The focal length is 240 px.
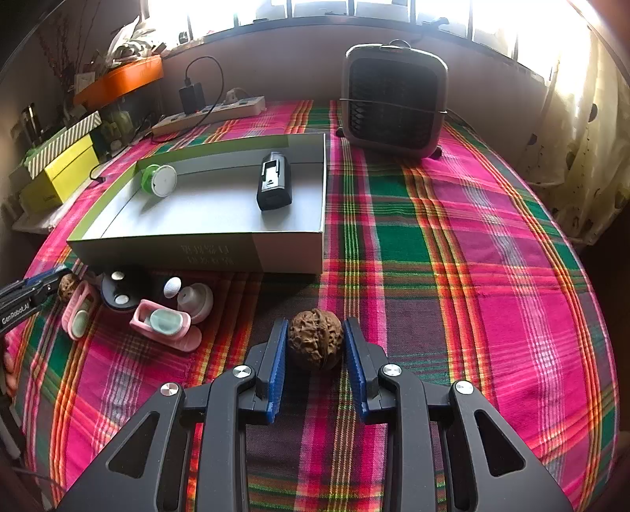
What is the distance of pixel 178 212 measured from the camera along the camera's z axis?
203 mm

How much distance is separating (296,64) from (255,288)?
54.7cm

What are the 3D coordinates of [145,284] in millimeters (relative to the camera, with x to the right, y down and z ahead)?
(-121, 14, 144)

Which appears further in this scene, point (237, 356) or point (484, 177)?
point (484, 177)

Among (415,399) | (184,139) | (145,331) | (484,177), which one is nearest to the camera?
(415,399)

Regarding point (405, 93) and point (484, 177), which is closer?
point (405, 93)

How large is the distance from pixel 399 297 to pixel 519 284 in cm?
10.8

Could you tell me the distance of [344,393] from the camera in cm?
10.7

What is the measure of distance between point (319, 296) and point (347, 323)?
0.108ft

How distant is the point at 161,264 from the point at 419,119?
27.4 cm

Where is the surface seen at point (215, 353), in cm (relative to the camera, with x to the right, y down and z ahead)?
(-5.5, 5.0, 12.1)

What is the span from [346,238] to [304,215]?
39 millimetres

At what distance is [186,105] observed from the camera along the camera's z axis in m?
0.381

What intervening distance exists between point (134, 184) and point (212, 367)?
25.9cm

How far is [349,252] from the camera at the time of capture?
0.537 feet

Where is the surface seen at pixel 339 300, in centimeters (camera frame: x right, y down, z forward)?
(1.6, 2.1, 14.1)

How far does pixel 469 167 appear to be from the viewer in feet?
0.818

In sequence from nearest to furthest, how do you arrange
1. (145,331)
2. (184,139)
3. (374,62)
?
(145,331)
(374,62)
(184,139)

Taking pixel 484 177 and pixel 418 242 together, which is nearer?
pixel 418 242

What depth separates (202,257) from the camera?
141 millimetres

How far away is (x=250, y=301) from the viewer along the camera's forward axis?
0.143m

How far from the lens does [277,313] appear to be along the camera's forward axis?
0.137 meters

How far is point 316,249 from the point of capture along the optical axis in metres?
0.133
